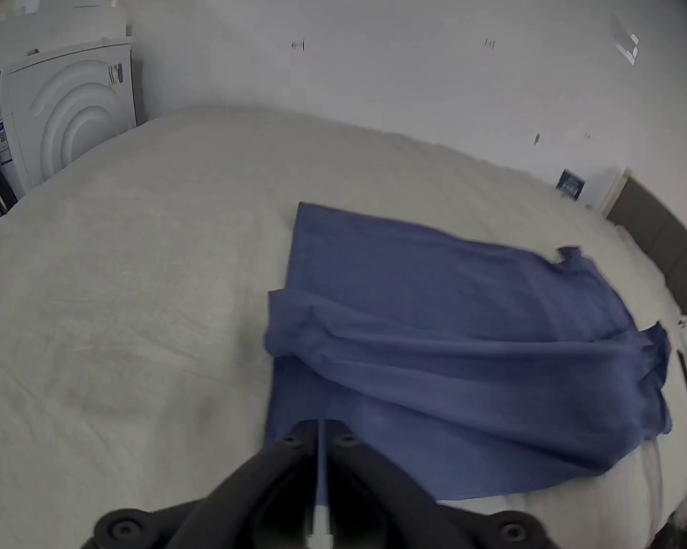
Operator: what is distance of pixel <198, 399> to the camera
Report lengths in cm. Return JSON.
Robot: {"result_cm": 14.2}
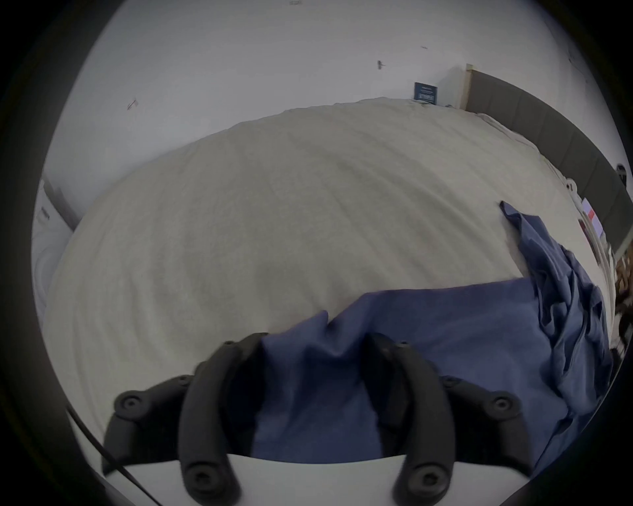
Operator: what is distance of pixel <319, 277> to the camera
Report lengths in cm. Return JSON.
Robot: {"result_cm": 14.6}
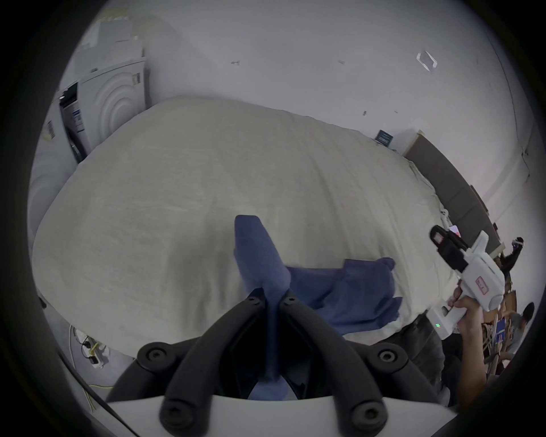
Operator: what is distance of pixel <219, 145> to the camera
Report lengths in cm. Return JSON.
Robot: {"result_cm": 45.5}
